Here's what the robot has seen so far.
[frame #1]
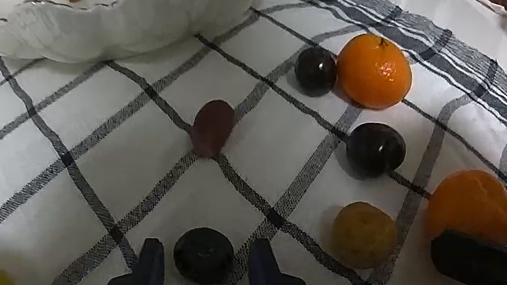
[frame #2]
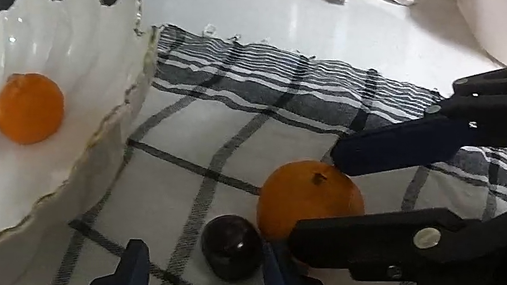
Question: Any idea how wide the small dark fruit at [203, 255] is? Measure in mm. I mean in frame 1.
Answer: About 23 millimetres.

